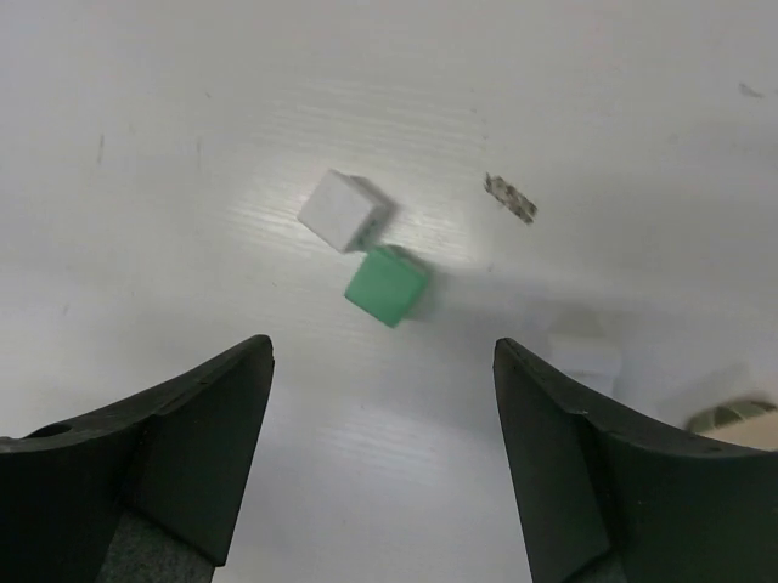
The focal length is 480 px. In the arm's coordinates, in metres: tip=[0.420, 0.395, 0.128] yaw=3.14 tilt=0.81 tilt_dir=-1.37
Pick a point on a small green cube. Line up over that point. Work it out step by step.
Small green cube: at (387, 284)
Going straight down, the gripper lands at: (433, 308)
Gap right in the image ≈ -0.017 m
Gap up in the image ≈ 0.015 m
Image right, in the arm's axes = (cos(yaw), sin(yaw)) = (cos(3.14), sin(3.14)) = (-1.000, 0.002)
Image up, in the arm's axes = (-sin(yaw), cos(yaw)) = (-0.002, -1.000)
Move = gap right × image right + gap up × image up = -0.017 × (-1.000, 0.002) + 0.015 × (-0.002, -1.000) = (0.017, -0.015) m
New position = tip + move = (0.420, 0.395) + (0.017, -0.015) = (0.437, 0.380) m
Length of the move = √(0.017² + (-0.015)²) = 0.023 m
Lined up before the move (within 0.02 m)? 0.023 ≥ 0.02, so no
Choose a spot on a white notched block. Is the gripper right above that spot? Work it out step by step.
White notched block: at (342, 211)
Going straight down, the gripper lands at: (433, 308)
Gap right in the image ≈ -0.038 m
Gap up in the image ≈ 0.049 m
Image right, in the arm's axes = (cos(yaw), sin(yaw)) = (cos(3.14), sin(3.14)) = (-1.000, 0.002)
Image up, in the arm's axes = (-sin(yaw), cos(yaw)) = (-0.002, -1.000)
Move = gap right × image right + gap up × image up = -0.038 × (-1.000, 0.002) + 0.049 × (-0.002, -1.000) = (0.038, -0.049) m
New position = tip + move = (0.420, 0.395) + (0.038, -0.049) = (0.458, 0.346) m
Length of the move = √(0.038² + (-0.049)²) = 0.062 m
Lined up (within 0.02 m)? 0.062 ≥ 0.02, so no
